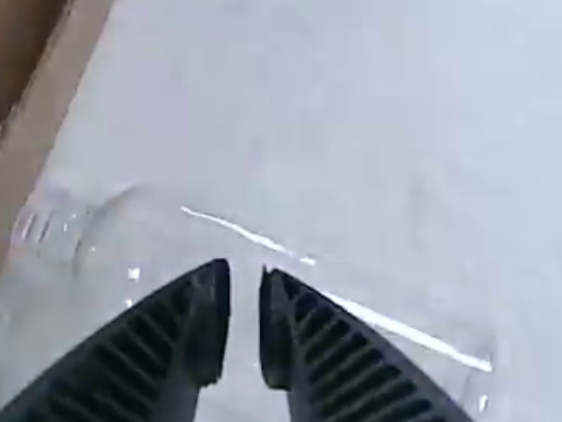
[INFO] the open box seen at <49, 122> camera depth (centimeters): 20.2
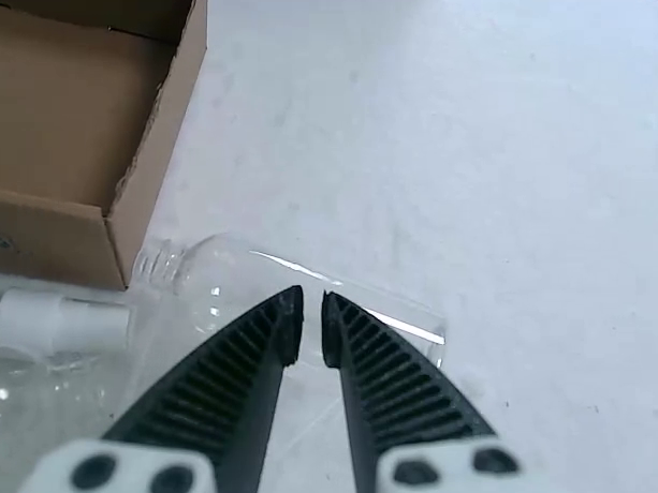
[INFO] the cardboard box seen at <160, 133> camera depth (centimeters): 19.6
